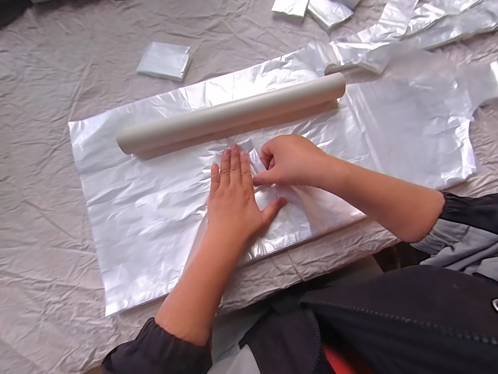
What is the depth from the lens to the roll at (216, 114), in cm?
35.3
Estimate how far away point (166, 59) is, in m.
0.40
